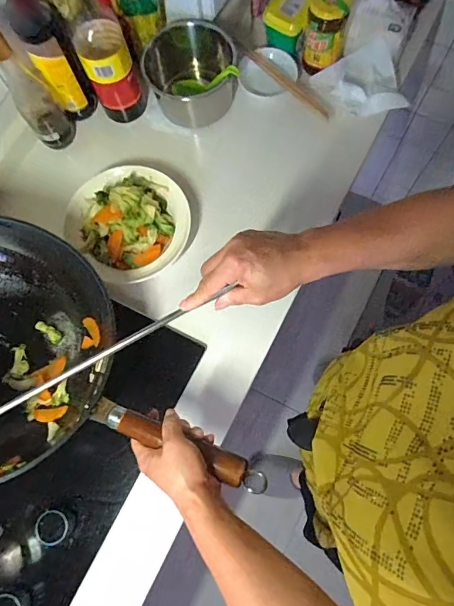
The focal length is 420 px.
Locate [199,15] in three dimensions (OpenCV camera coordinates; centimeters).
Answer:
(-4.5, -48.2, 71.6)

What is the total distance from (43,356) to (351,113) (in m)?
0.622

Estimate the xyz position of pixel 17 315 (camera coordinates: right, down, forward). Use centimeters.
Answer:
(-28.8, 1.8, 58.7)

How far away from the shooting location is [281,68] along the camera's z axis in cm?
76.2

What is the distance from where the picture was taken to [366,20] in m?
0.708

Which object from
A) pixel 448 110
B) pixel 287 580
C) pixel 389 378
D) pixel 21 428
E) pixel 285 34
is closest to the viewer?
pixel 389 378

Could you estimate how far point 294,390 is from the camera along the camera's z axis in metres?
1.299

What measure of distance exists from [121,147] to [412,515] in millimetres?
713

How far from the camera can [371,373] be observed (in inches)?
15.37

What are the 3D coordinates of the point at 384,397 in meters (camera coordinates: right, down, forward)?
(0.123, 0.074, 0.321)

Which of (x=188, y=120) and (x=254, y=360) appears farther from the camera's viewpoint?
(x=188, y=120)

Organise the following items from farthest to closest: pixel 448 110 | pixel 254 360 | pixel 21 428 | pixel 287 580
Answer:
pixel 448 110 → pixel 254 360 → pixel 21 428 → pixel 287 580

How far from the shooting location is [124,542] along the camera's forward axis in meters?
1.242

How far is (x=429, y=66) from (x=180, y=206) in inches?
26.53

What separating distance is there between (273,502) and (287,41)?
1135mm

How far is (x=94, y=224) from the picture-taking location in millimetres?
641

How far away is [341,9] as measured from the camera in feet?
2.071

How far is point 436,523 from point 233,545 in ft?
0.669

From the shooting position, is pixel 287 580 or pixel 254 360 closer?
pixel 287 580

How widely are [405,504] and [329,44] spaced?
0.695 m

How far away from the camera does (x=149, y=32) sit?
27.46 inches

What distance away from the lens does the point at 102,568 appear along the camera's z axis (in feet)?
3.849

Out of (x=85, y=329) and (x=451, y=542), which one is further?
(x=85, y=329)
